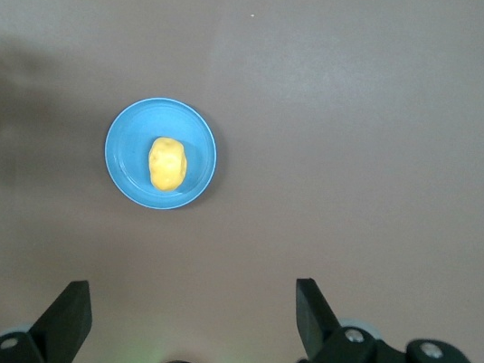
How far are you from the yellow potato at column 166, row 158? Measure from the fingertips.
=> approx 16.9 in
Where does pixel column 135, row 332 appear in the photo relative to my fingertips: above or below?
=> below
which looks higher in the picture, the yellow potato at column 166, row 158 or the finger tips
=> the yellow potato at column 166, row 158
